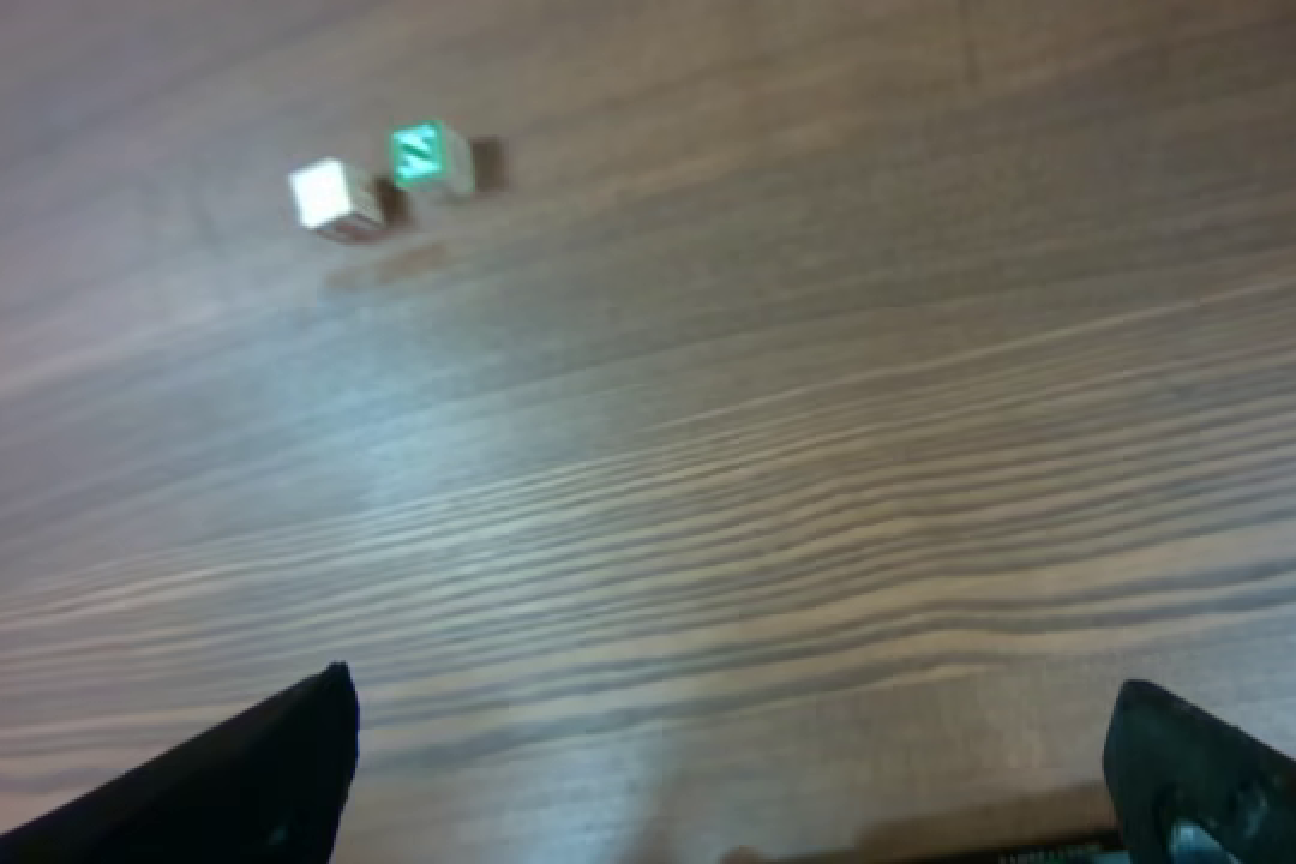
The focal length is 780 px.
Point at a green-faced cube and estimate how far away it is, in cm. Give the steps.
Position in the image: (433, 152)
Edge pixels: (392, 159), (471, 159)
Size in pixels = 471 - 392 = 79 px
True size ~ 3.9 cm
Distance = focal length * true size / size in pixels = 780 * 3.9 / 79 = 38.5 cm
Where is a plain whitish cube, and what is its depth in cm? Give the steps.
Position in the image: (332, 183)
Edge pixels: (326, 159), (347, 240)
Size in pixels = sqrt((347 - 326)**2 + (240 - 159)**2) = 84 px
True size ~ 4.3 cm
Distance = focal length * true size / size in pixels = 780 * 4.3 / 84 = 39.9 cm
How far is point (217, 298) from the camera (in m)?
0.453
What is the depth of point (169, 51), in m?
0.467
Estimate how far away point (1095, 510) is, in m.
0.356
